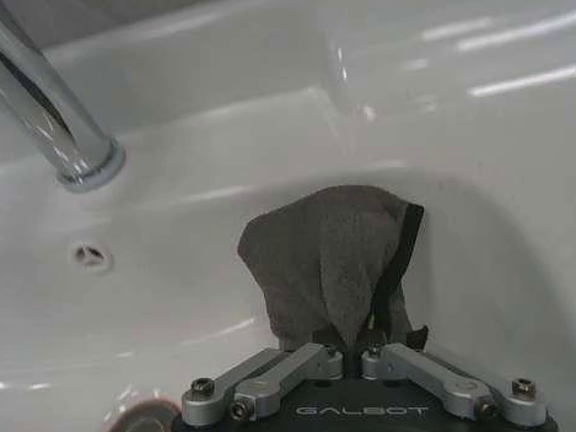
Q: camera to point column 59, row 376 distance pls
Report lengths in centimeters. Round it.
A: 37 cm.
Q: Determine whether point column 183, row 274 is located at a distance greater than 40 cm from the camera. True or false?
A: false
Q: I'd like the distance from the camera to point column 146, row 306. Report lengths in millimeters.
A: Approximately 338 mm.
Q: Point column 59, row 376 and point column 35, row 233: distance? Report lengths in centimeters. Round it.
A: They're about 12 cm apart.
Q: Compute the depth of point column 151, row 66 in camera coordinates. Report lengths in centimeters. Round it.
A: 32 cm from the camera.
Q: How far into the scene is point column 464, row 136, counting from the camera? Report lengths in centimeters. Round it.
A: About 26 cm.
